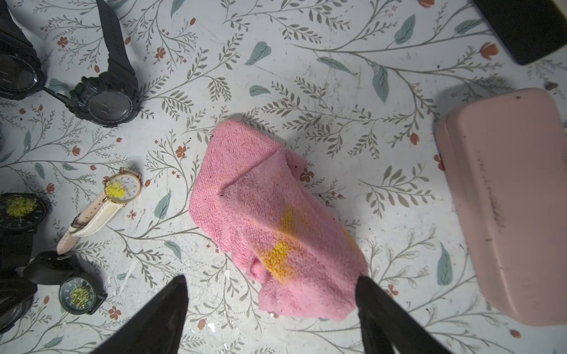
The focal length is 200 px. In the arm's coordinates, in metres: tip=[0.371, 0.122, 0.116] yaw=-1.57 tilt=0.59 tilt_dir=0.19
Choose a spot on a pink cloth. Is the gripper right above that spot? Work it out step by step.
Pink cloth: pixel (269, 220)
Going straight down, the gripper lands at: (284, 259)
Gap right in the picture: about -0.011 m
Gap up in the picture: about 0.024 m
Picture right, in the arm's axes = (cos(yaw), sin(yaw)) = (cos(-1.57), sin(-1.57)) = (0.001, -1.000)
Picture up, in the arm's axes = (-sin(yaw), cos(yaw)) = (1.000, 0.001)
Move = gap right * picture right + gap up * picture up = -0.011 * (0.001, -1.000) + 0.024 * (1.000, 0.001) = (0.024, 0.011) m
New position = tip + move = (0.371, 0.122) + (0.024, 0.011) = (0.395, 0.133) m
Distance to move = sqrt(0.024^2 + 0.011^2) = 0.026 m
Lined up (within 0.02 m)? 0.026 >= 0.02, so no
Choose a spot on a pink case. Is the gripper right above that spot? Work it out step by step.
Pink case: pixel (506, 208)
Going straight down, the gripper lands at: (284, 259)
Gap right in the picture: about 0.168 m
Gap up in the picture: about 0.033 m
Picture right, in the arm's axes = (cos(yaw), sin(yaw)) = (cos(-1.57), sin(-1.57)) = (0.001, -1.000)
Picture up, in the arm's axes = (-sin(yaw), cos(yaw)) = (1.000, 0.001)
Move = gap right * picture right + gap up * picture up = 0.168 * (0.001, -1.000) + 0.033 * (1.000, 0.001) = (0.033, -0.168) m
New position = tip + move = (0.371, 0.122) + (0.033, -0.168) = (0.404, -0.046) m
Distance to move = sqrt(0.033^2 + (-0.168)^2) = 0.171 m
Lined up (within 0.02 m)? 0.171 >= 0.02, so no
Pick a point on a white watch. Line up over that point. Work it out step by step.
White watch: pixel (122, 186)
Going straight down, the gripper lands at: (284, 259)
Gap right in the picture: about -0.176 m
Gap up in the picture: about 0.050 m
Picture right, in the arm's axes = (cos(yaw), sin(yaw)) = (cos(-1.57), sin(-1.57)) = (0.001, -1.000)
Picture up, in the arm's axes = (-sin(yaw), cos(yaw)) = (1.000, 0.001)
Move = gap right * picture right + gap up * picture up = -0.176 * (0.001, -1.000) + 0.050 * (1.000, 0.001) = (0.050, 0.176) m
New position = tip + move = (0.371, 0.122) + (0.050, 0.176) = (0.421, 0.298) m
Distance to move = sqrt(0.050^2 + 0.176^2) = 0.183 m
Already lined up (within 0.02 m)? 0.183 >= 0.02, so no
